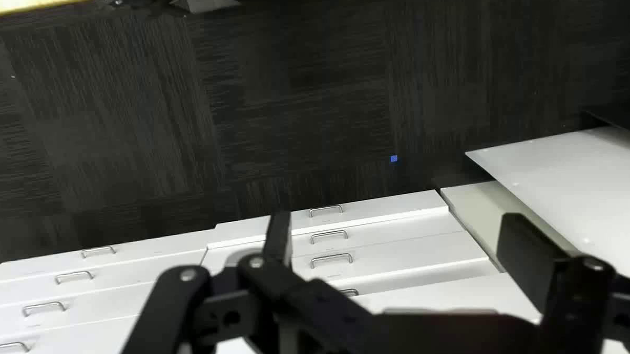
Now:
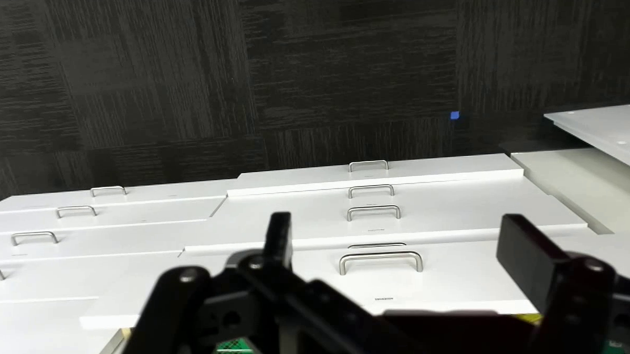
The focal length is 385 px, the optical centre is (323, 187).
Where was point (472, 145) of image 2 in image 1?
[410, 181]
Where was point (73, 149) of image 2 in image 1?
[57, 213]
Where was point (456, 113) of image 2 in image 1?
[395, 157]
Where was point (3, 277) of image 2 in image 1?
[27, 349]
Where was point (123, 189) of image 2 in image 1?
[111, 248]
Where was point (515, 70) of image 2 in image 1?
[438, 120]
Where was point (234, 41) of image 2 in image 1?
[201, 110]
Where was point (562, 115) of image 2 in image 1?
[478, 153]
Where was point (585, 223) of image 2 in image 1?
[487, 257]
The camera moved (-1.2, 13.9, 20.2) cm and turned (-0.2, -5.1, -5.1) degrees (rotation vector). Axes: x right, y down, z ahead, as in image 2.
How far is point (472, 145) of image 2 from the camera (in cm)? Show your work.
Match in image 1: (410, 181)
Lens distortion: small
Corrected for the turn = (410, 181) rotated by (0.2, 5.1, 5.1) degrees = (447, 189)
Parallax in y = 189 − 145 = 44 px
Pixels from centre = 189 − 187 = 2 px
Depth = (focal length × move down − pixels from centre × move ahead) / parallax = (385 × 13.9 − 2 × 20.2) / 44 = (5351.5 − 40.4) / 44 = 5311.1 / 44 = 120.7 cm
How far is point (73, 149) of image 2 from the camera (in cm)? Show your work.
Match in image 1: (57, 213)
Lens distortion: small
Corrected for the turn = (57, 213) rotated by (0.2, 5.1, 5.1) degrees = (104, 189)
Parallax in y = 189 − 149 = 40 px
Pixels from centre = 189 − 187 = 2 px
Depth = (focal length × move down − pixels from centre × move ahead) / parallax = (385 × 13.9 − 2 × 20.2) / 40 = (5351.5 − 40.4) / 40 = 5311.1 / 40 = 132.8 cm
